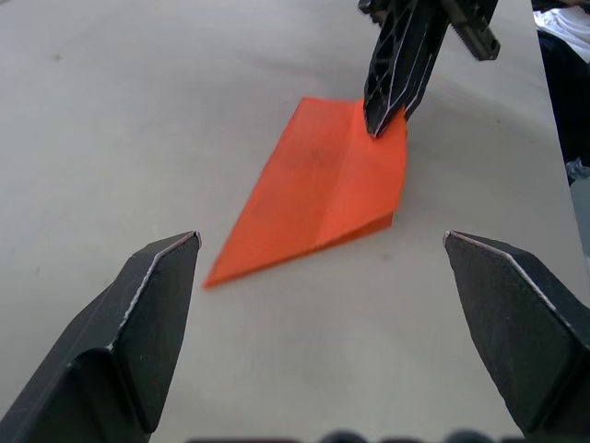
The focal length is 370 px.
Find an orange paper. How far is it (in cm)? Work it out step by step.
Position in the image: (326, 191)
Edge pixels: (260, 176), (369, 233)
Apparent size = sqrt((369 - 260)**2 + (233 - 176)**2) = 123 px
True size ~ 6.6 cm
Distance from the camera = focal length * true size / apparent size = 370 * 6.6 / 123 = 19.9 cm
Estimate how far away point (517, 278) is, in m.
0.070
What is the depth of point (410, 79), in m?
0.195
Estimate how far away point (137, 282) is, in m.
0.067
